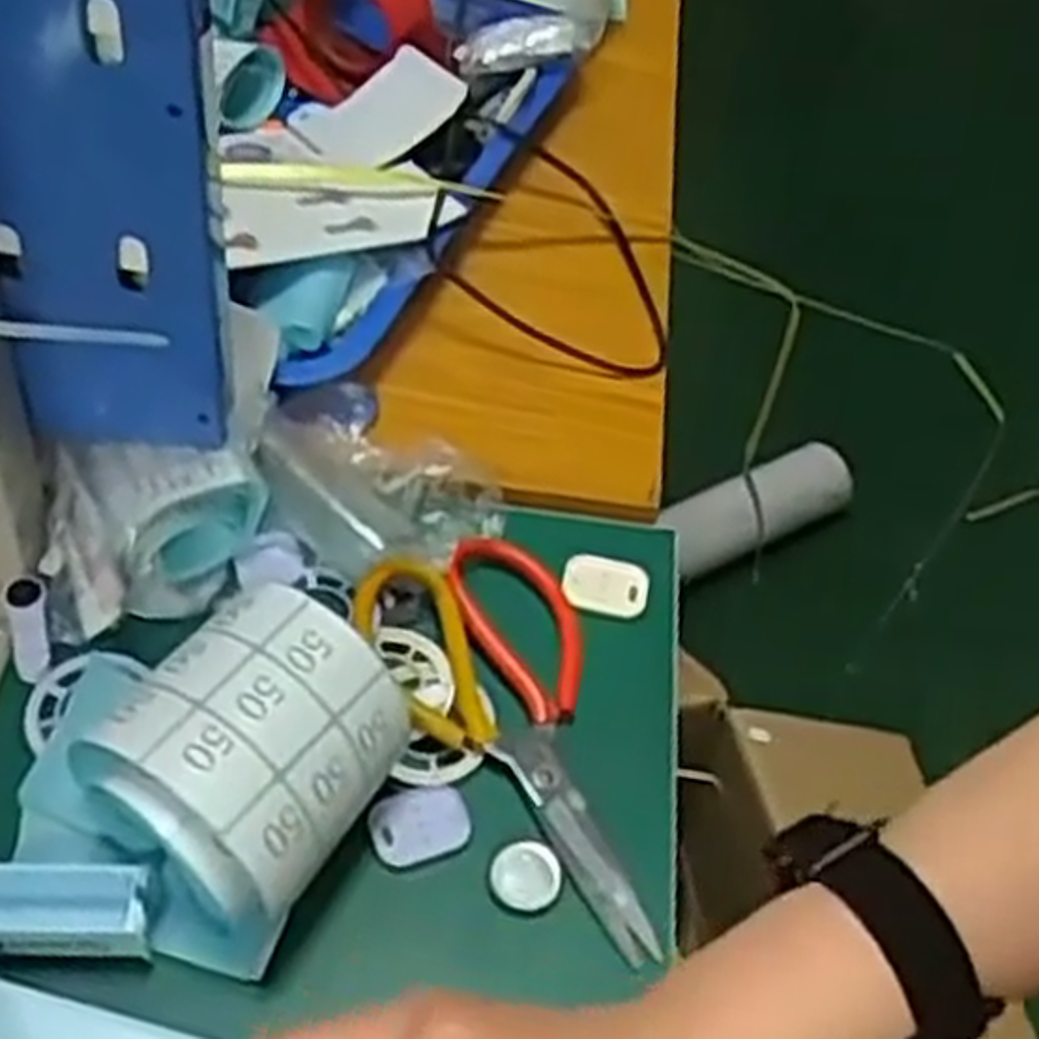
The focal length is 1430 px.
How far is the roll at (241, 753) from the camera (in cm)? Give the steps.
Opposite edges: (319, 602), (133, 851)
Real size ≈ 12.3 cm
Apparent size = sqrt((319 - 133)^2 + (851 - 602)^2) = 311 px
Distance = focal length * real size / apparent size = 1430 * 12.3 / 311 = 56.6 cm
